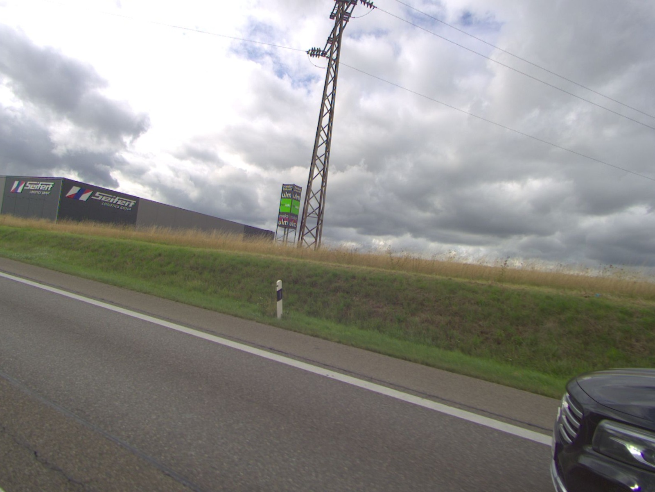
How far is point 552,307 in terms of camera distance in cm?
963

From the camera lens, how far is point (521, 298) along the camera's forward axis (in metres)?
10.1

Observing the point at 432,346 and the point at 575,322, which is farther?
the point at 575,322

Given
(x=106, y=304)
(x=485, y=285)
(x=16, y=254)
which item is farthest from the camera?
(x=16, y=254)

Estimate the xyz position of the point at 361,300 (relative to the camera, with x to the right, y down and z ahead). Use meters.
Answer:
(0.92, 1.45, 11.21)

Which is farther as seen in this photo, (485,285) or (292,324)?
(485,285)

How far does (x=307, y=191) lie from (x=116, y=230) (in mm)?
11011

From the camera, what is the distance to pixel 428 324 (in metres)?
9.88

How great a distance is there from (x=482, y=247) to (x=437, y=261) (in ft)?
6.85

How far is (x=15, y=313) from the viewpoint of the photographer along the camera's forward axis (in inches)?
246

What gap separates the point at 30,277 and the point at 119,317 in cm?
556

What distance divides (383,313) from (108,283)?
27.2ft

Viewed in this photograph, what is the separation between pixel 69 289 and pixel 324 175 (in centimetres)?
1440

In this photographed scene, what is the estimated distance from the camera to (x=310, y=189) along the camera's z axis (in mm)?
20725

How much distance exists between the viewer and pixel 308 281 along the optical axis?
40.5 feet

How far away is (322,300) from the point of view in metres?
11.4

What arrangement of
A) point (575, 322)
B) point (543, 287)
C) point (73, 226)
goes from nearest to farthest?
point (575, 322) < point (543, 287) < point (73, 226)

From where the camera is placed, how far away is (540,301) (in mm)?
9906

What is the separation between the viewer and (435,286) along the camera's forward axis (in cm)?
1111

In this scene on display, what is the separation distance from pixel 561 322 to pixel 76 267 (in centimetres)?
1586

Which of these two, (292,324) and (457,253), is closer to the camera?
(292,324)

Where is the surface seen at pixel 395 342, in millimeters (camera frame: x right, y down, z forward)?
(1381, 1915, 8308)

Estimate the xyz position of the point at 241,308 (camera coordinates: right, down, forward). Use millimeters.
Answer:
(-2181, 1532, 10121)
